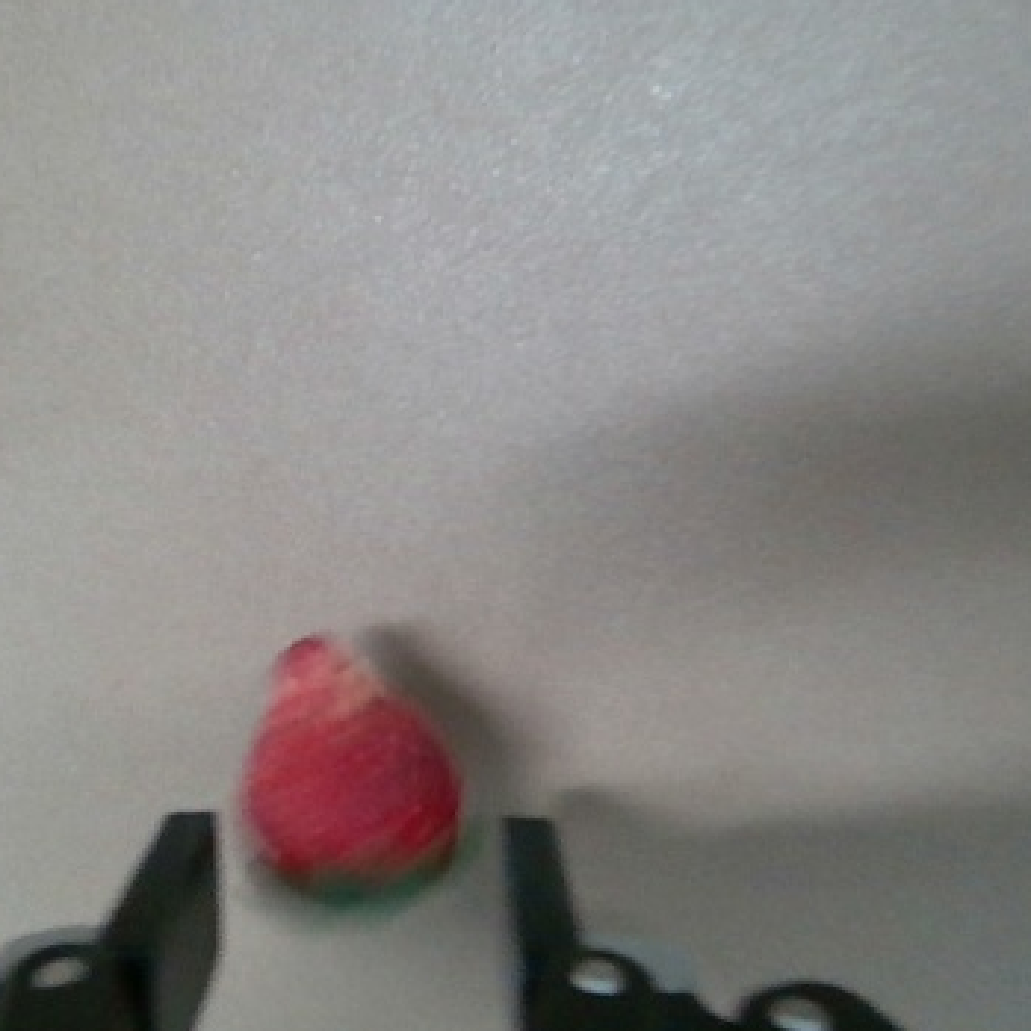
How wide does the red strawberry measure?
about 30 mm
